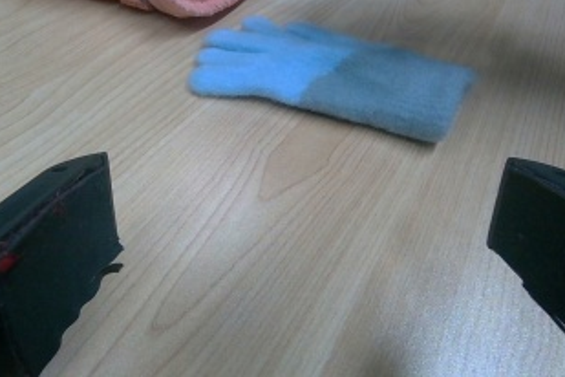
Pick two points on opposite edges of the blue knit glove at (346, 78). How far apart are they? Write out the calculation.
Actual size ≈ 13.1 cm
Endpoints: (203, 49), (461, 102)
Size in the image = √((461 - 203)² + (102 - 49)²) = 263 px
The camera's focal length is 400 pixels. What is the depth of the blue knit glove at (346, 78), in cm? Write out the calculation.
Distance = focal length × actual size / size in the image = 400 × 13.1 / 263 = 19.9 cm
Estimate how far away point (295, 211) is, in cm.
15.0
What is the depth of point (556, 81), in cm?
21.6
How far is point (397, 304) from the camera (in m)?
0.126
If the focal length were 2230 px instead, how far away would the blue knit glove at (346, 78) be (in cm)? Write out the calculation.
Distance = focal length × actual size / size in the image = 2230 × 13.1 / 263 = 111.1 cm
